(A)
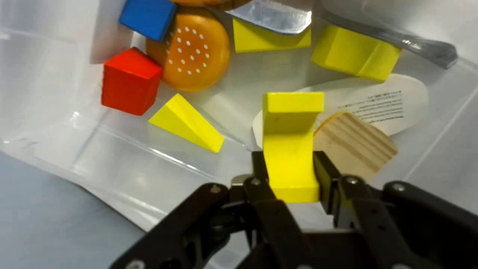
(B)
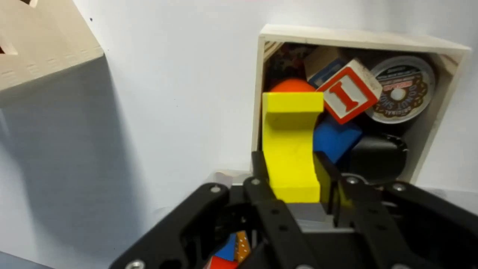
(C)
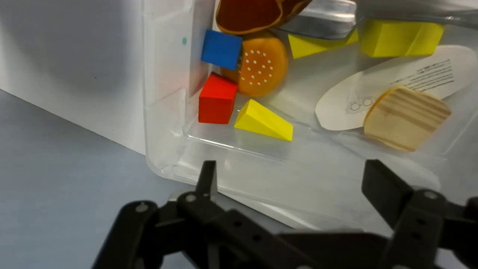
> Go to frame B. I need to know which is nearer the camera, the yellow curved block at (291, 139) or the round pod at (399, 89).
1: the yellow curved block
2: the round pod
1
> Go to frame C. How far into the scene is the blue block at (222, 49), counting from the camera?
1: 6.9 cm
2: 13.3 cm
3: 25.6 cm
3
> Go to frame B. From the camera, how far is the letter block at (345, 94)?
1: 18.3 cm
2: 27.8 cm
1
